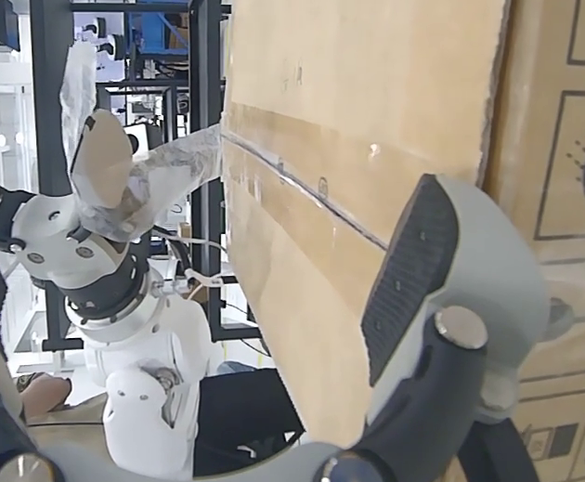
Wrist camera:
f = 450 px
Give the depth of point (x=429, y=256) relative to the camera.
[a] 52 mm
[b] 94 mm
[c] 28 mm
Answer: [b]
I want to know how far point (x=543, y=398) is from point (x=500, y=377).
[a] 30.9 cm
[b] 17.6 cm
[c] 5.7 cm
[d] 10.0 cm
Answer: [c]
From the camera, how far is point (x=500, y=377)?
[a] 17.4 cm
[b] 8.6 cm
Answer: [b]
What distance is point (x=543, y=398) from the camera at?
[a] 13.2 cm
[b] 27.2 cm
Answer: [a]
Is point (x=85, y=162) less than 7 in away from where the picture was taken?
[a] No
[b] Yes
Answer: [a]
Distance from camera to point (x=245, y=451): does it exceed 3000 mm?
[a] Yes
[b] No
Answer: [b]
